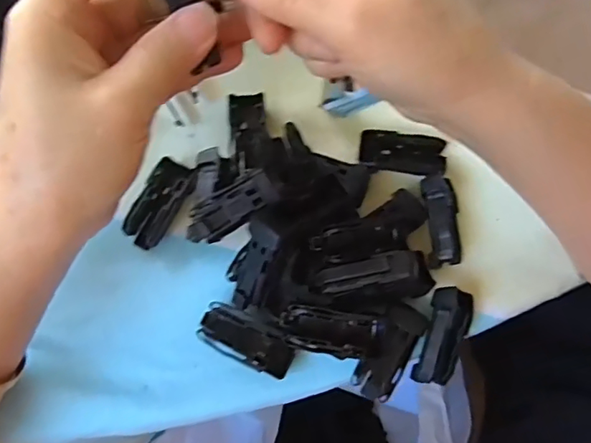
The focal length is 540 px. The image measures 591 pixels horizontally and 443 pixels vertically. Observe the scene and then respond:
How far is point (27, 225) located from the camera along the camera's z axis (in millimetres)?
181

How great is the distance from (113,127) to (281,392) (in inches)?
5.95

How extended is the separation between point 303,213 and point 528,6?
0.207 m

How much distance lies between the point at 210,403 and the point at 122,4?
181 mm

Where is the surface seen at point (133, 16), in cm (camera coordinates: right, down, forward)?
(-6.4, -8.0, 21.2)

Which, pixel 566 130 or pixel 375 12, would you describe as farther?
pixel 566 130

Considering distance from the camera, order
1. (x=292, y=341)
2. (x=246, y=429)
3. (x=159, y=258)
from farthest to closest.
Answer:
(x=246, y=429) → (x=159, y=258) → (x=292, y=341)

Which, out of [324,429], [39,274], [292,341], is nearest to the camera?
[39,274]

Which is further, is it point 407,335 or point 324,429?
point 324,429

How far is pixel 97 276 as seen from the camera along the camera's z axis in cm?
27.1

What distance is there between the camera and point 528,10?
1.095ft

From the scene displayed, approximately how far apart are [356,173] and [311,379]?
107 mm

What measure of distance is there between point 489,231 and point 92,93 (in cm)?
20.5

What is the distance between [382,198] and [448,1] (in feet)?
0.372

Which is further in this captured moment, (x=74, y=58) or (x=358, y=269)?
(x=358, y=269)

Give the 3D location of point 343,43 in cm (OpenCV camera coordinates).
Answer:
(1.7, -6.3, 19.0)

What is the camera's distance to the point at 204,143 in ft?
0.993

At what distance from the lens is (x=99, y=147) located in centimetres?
17.8

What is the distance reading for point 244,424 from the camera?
1.651 ft

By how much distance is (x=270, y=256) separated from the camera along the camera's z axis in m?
0.243

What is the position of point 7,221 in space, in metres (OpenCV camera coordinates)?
(-0.096, 0.000, 0.181)

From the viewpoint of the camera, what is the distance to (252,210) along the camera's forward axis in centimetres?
25.5

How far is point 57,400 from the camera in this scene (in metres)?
0.251
